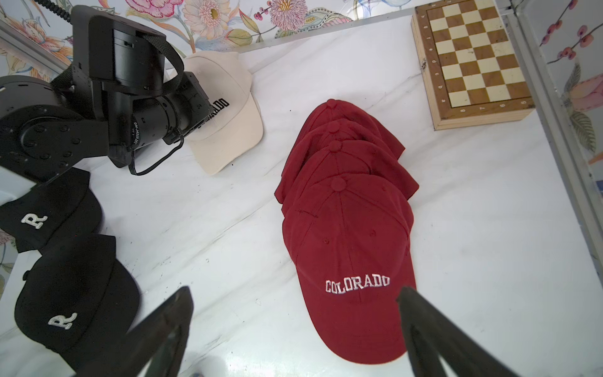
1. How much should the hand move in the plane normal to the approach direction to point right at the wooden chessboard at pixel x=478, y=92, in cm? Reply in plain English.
In gripper coordinates, pointing the fingers straight at the wooden chessboard at pixel x=478, y=92 calls for a shift of 28.5 centimeters right and 5.6 centimeters up.
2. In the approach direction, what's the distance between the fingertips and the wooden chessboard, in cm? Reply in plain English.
Depth-wise, along the approach, the wooden chessboard lies in front of the fingers by 29.2 centimeters.
